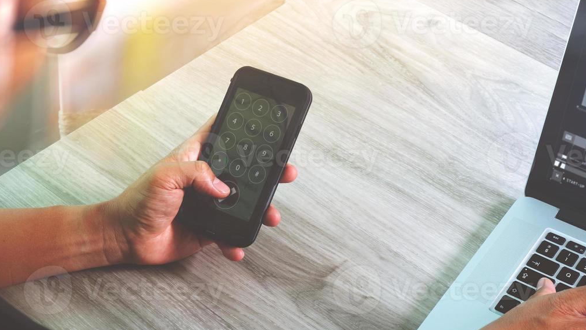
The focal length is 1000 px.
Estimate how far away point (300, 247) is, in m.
0.700
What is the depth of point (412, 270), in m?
0.686
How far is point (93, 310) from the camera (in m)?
0.659
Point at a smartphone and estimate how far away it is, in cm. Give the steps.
Position in the image: (247, 155)
Opposite edges: (214, 239), (277, 77)
Size in pixels = sqrt((277 - 214)^2 + (239 - 77)^2) = 174 px
Physical size: about 12.0 cm
Distance from the camera = focal length * physical size / size in pixels = 1000 * 12.0 / 174 = 69.0 cm
